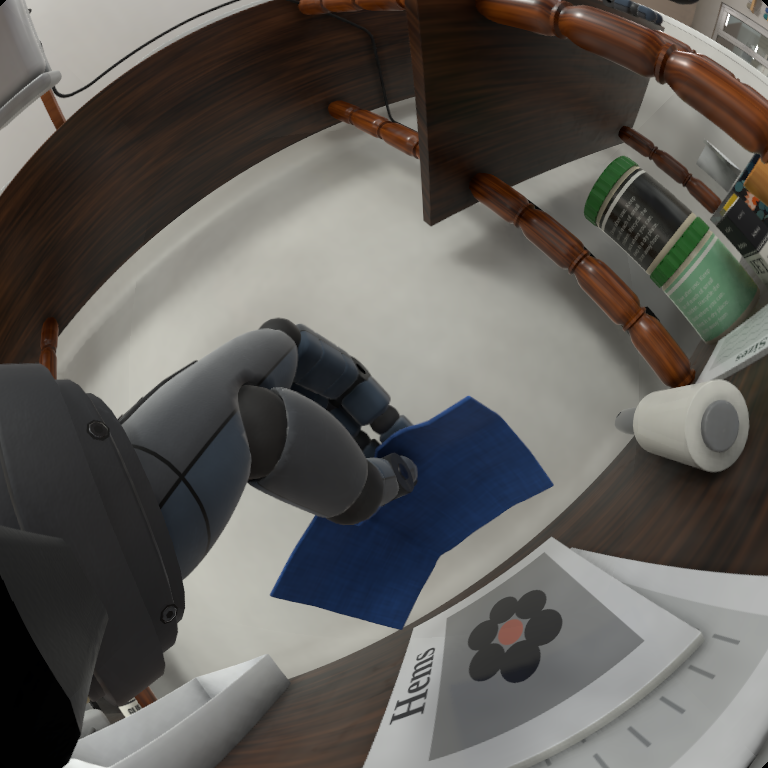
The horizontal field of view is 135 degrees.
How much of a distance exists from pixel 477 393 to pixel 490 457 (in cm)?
25.6

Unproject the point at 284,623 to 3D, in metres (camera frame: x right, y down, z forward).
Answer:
(-0.131, 0.316, 0.333)

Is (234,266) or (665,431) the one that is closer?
(665,431)

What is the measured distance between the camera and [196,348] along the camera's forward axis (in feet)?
1.60

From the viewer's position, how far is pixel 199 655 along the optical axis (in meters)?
0.32

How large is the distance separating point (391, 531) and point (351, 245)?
466mm

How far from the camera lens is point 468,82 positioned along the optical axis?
23.7cm

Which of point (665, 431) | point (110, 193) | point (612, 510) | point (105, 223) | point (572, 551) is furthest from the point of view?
point (105, 223)

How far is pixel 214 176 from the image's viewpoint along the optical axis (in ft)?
1.72

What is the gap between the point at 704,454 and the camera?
0.371ft

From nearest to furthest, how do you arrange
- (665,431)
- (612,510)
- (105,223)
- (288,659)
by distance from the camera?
(665,431), (612,510), (288,659), (105,223)

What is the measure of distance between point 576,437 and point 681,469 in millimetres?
216

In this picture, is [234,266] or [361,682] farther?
[234,266]

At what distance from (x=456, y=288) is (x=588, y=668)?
0.46 m

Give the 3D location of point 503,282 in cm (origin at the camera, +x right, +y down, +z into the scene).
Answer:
(18.0, -15.3, 45.2)

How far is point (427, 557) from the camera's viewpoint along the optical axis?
18.4cm

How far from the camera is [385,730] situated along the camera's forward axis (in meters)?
0.09

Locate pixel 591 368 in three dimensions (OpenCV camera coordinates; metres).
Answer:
(0.291, -0.022, 0.392)

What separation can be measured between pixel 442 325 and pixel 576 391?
0.21 m

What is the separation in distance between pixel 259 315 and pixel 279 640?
1.596 feet

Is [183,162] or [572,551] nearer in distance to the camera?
[572,551]

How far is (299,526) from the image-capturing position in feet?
1.24

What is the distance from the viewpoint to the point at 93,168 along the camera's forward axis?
32.8 cm
